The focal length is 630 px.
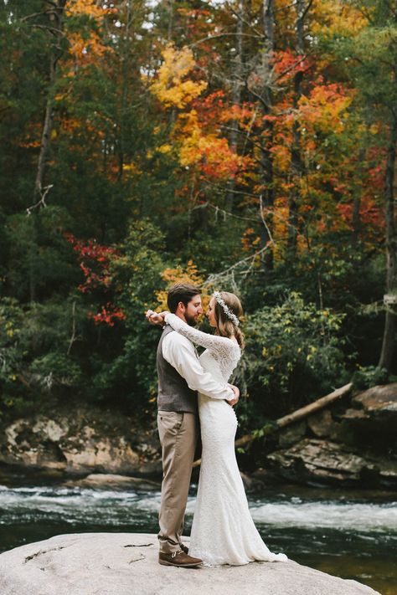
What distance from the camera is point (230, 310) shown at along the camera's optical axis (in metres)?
4.69

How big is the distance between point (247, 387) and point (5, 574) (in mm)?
9721

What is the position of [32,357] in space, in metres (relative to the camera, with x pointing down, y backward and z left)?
(1.48, -15.55, 4.08)

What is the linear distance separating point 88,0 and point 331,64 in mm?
7969

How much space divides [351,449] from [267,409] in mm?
2193

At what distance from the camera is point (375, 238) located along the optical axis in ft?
59.5

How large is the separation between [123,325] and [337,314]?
17.8 feet

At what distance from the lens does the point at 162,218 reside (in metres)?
16.8

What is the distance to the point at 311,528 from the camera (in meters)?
9.49

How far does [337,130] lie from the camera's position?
14523 mm

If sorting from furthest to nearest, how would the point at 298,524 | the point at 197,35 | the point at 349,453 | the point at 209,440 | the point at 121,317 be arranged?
the point at 197,35 → the point at 121,317 → the point at 349,453 → the point at 298,524 → the point at 209,440

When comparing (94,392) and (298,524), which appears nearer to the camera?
(298,524)

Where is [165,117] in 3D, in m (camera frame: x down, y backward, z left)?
(-5.99, -21.06, 1.10)

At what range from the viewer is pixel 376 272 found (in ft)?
49.6

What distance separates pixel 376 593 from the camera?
14.4 ft

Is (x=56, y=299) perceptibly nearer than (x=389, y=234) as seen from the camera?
No

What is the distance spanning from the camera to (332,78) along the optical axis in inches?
870

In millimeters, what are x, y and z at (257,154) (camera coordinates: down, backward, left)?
(-4043, -17875, -1667)

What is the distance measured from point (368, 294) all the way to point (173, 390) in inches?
464

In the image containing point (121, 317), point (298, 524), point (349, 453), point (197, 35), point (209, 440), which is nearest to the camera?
point (209, 440)

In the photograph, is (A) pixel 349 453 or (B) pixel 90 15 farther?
(B) pixel 90 15

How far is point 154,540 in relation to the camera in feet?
17.3

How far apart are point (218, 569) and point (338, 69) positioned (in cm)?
1862
